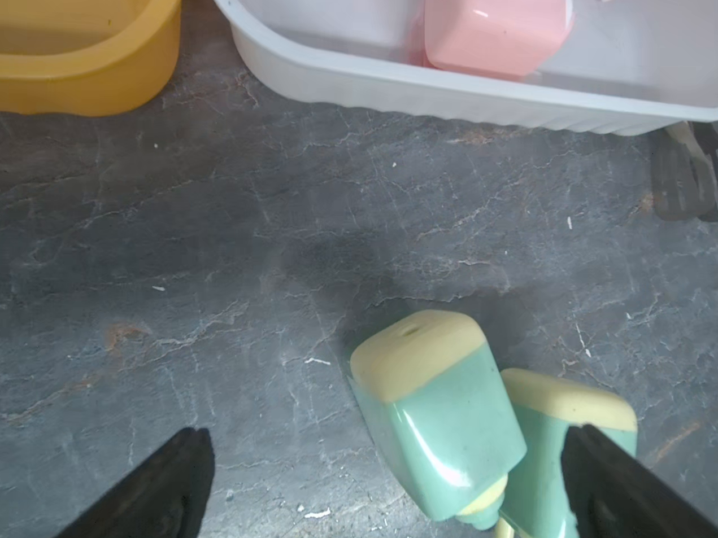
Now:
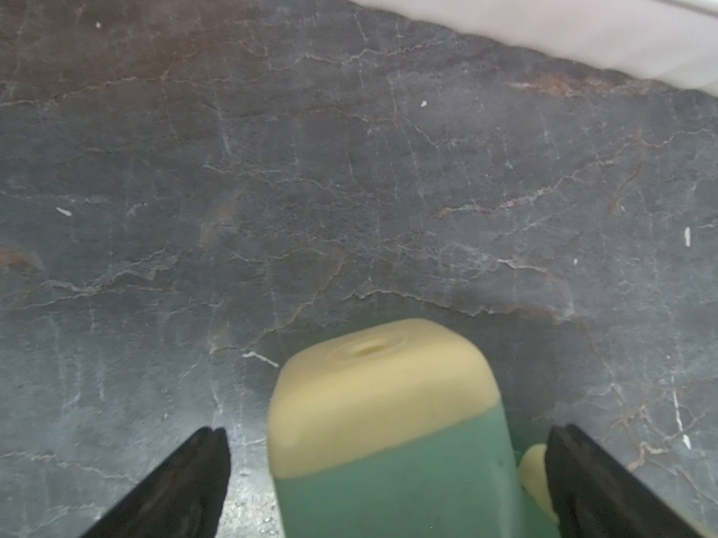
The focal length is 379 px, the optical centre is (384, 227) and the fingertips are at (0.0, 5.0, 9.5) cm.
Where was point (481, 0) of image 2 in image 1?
[424, 103]
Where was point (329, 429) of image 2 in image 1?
[409, 374]
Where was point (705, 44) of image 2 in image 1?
[557, 113]
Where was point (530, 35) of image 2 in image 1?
[456, 115]
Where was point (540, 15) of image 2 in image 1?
[463, 109]
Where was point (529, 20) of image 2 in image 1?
[454, 109]
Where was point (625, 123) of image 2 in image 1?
[522, 156]
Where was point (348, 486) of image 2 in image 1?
[424, 400]
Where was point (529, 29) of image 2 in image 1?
[455, 113]
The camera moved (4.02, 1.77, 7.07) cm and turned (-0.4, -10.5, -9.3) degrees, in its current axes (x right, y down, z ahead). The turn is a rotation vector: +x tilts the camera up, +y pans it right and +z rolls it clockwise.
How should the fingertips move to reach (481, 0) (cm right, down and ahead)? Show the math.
Match in image 1: (424, 103)
Lens distortion: small
Without the rotation = (424, 103) rotated by (0.4, 10.5, 9.3) degrees = (517, 109)
Shift in y = 109 - 0 = 109 px
Pixels from centre = 109 - 227 = -118 px
Depth = (focal length · move down - pixels from centre · move ahead) / shift = (379 · 1.77 - (-118) · 7.07) / 109 = (670.83 - (-834.26)) / 109 = 1505.09 / 109 = 13.8 cm
Right of the camera ≈ 3.6 cm
Down from the camera ≈ -7.8 cm
Offset = (right, down, depth) - fingertips = (3.6, -7.8, 13.8) - (0.0, 5.0, 9.5) = (3.6, -12.8, 4.3) cm
If I closed now, would that point be between the fingertips? no
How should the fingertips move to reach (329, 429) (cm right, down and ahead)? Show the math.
Match in image 1: (409, 374)
Lens distortion: small
Without the rotation = (409, 374) rotated by (0.4, 10.5, 9.3) degrees = (455, 382)
Shift in x = 455 - 329 = 126 px
Pixels from centre = 455 - 384 = 71 px
Depth = (focal length · move right - pixels from centre · move ahead) / shift = (379 · 4.02 - 71 · 7.07) / 126 = (1523.58 - 501.97) / 126 = 1021.61 / 126 = 8.1 cm
Right of the camera ≈ -1.2 cm
Down from the camera ≈ 4.0 cm
Offset = (right, down, depth) - fingertips = (-1.2, 4.0, 8.1) - (0.0, 5.0, 9.5) = (-1.2, -1.0, -1.4) cm
If I closed now, would that point be between the fingertips? maybe
